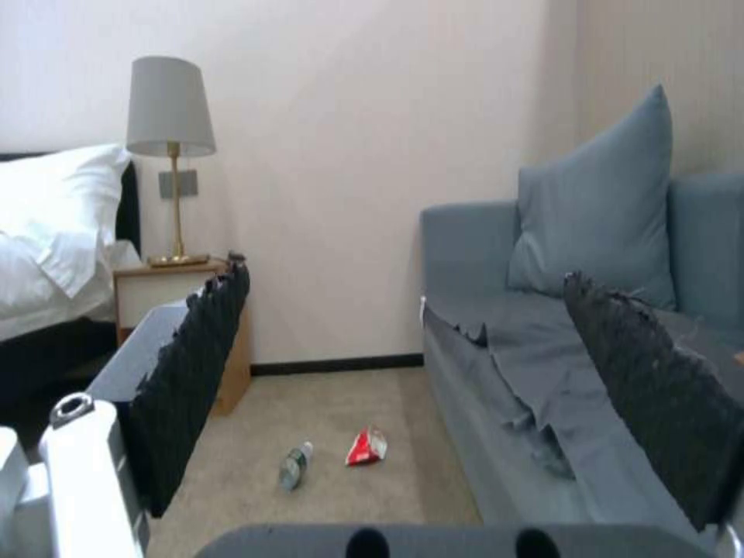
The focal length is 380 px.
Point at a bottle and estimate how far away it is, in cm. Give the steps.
Position in the image: (294, 464)
Edge pixels: (283, 488), (307, 441)
Span in the image = √((307 − 283)² + (488 − 441)²) = 53 px
Actual span ≈ 14.8 cm
Distance from the camera = focal length × actual span ÷ span in the image = 380 × 14.8 ÷ 53 = 106.1 cm
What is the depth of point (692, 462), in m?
0.076
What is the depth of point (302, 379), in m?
1.775
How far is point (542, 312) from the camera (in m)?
1.053
